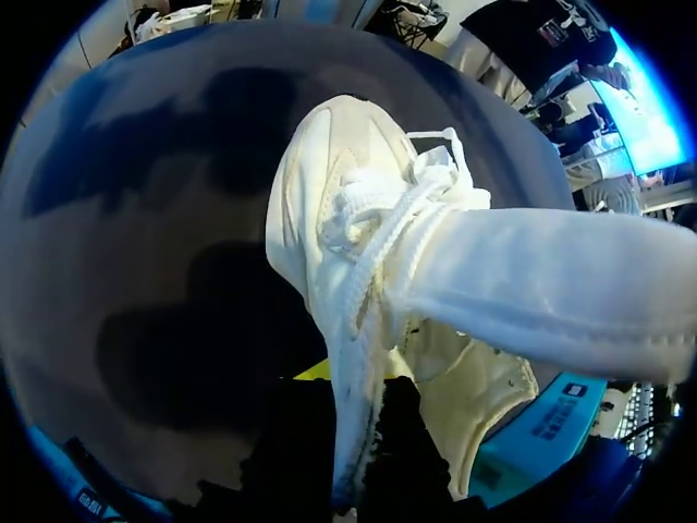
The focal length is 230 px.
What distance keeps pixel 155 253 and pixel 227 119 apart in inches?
5.10

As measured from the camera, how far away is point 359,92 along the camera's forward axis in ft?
0.655

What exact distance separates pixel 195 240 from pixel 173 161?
7.7cm

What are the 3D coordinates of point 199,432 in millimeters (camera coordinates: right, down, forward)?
(-119, 134, 122)

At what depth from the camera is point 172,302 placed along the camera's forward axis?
0.432 ft

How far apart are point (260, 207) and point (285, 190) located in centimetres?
5.7

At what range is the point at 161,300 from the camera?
12.9cm

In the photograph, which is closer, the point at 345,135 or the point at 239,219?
the point at 345,135

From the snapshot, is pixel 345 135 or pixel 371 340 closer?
pixel 371 340

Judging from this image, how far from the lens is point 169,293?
5.17 inches

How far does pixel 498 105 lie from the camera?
0.314 metres

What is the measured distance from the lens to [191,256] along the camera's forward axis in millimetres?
140

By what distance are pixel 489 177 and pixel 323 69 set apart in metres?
0.251

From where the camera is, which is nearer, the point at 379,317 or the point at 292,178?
the point at 379,317

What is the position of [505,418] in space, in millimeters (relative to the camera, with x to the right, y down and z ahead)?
(245, 233, 231)

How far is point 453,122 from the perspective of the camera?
0.243 m

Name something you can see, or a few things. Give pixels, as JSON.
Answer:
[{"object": "shoe", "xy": [350, 229]}, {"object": "raised tongue", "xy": [543, 295]}]

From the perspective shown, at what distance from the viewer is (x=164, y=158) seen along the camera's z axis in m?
0.134
